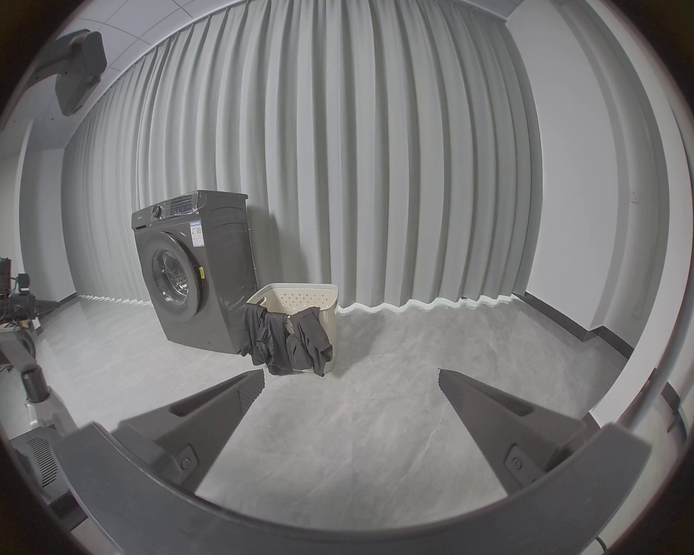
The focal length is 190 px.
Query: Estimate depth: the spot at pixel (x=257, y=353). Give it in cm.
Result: 72.3 cm.
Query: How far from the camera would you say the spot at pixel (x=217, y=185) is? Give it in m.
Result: 1.111 m.
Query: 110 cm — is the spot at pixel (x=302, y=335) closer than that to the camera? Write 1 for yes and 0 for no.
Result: 1
